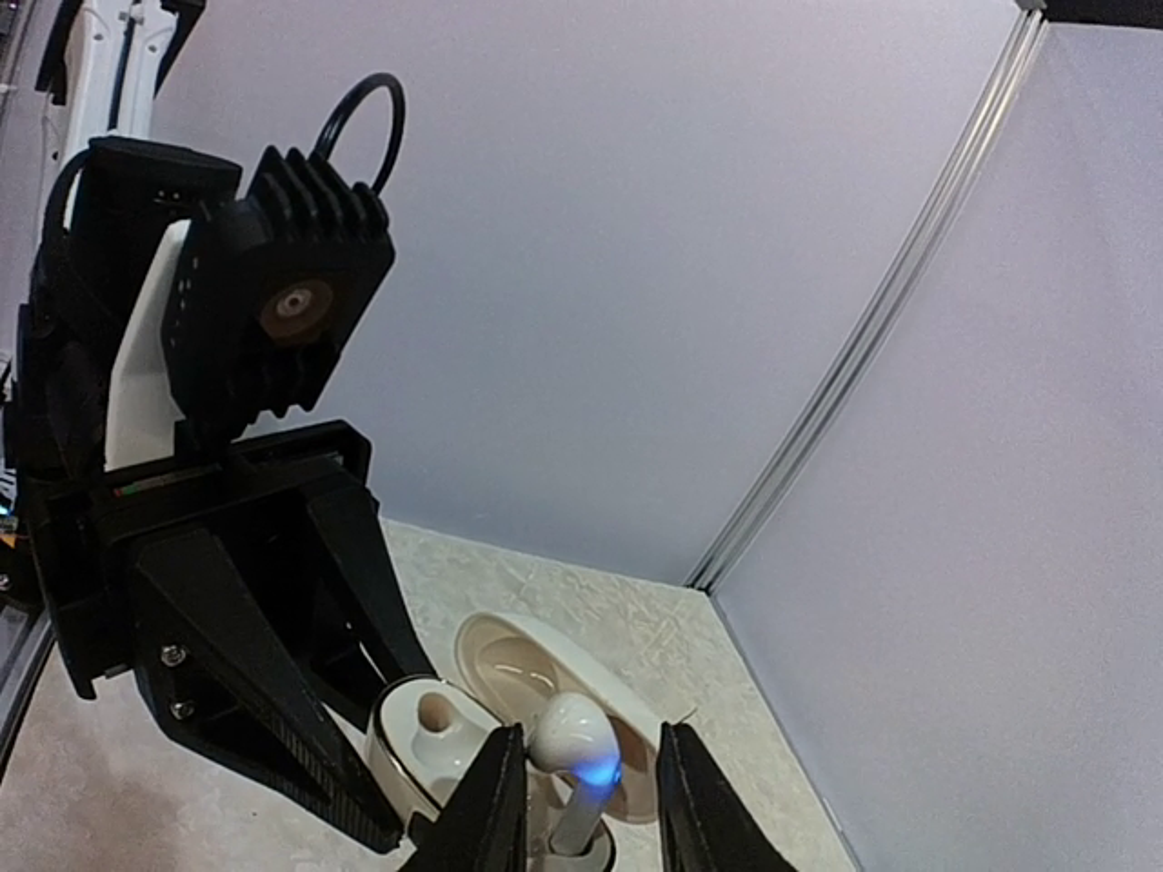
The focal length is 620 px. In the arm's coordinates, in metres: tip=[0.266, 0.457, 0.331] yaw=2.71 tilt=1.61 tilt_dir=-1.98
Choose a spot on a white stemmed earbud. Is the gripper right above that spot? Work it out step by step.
White stemmed earbud: at (571, 740)
Where the gripper would land: (591, 752)
Error right in the picture ~ -0.005 m
Error up in the picture ~ -0.003 m
Picture right, in the arm's axes = (cos(yaw), sin(yaw)) = (cos(2.71), sin(2.71)) = (-0.908, 0.418)
Picture up, in the arm's axes = (-sin(yaw), cos(yaw)) = (-0.418, -0.908)
Move = error right * picture right + error up * picture up = -0.005 * (-0.908, 0.418) + (-0.003) * (-0.418, -0.908) = (0.006, 0.001) m
Goal = tip + move = (0.266, 0.457) + (0.006, 0.001) = (0.272, 0.458) m
Length of the move = sqrt(0.006**2 + 0.001**2) = 0.006 m
Lined up (within 0.02 m)? 0.006 < 0.02, so yes
